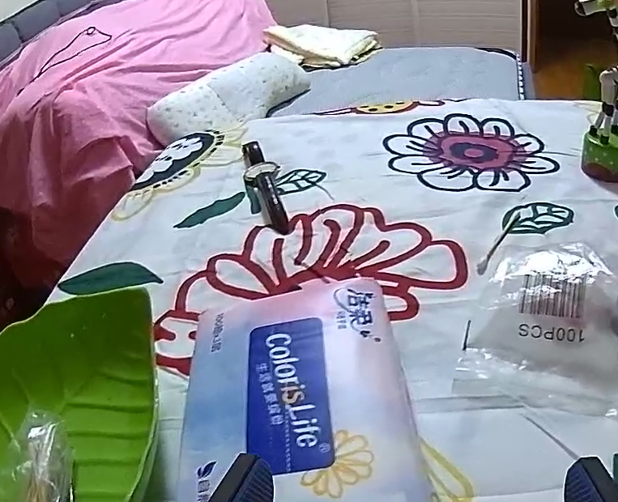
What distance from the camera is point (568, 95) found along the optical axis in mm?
2721

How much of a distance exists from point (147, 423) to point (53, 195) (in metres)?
1.34

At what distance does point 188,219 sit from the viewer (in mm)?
420

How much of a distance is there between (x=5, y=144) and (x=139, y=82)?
18.99 inches

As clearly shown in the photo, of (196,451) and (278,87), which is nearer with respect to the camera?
(196,451)

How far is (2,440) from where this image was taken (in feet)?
0.80

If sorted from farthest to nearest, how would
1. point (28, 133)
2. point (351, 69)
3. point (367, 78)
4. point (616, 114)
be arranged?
1. point (351, 69)
2. point (367, 78)
3. point (28, 133)
4. point (616, 114)

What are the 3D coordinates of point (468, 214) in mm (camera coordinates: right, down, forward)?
(112, -27, 341)

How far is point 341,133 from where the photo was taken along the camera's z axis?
0.50 metres

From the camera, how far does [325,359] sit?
19.1cm

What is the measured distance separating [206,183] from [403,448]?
365 millimetres

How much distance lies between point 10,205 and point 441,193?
1.55 metres

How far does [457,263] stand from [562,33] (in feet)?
16.44

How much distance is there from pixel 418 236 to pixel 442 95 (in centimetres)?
149.7

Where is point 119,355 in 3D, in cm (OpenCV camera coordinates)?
(-11.2, 5.5, 27.2)

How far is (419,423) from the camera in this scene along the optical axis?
0.21m

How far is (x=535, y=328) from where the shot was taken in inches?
9.08

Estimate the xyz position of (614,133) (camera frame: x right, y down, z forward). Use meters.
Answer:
(0.251, -0.111, 0.360)

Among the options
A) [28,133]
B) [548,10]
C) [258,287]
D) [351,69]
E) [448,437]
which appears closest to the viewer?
[448,437]

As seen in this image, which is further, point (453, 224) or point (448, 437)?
point (453, 224)

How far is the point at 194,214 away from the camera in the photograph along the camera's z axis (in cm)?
42.4

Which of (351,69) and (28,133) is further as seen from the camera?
(351,69)

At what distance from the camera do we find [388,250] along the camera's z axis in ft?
1.06
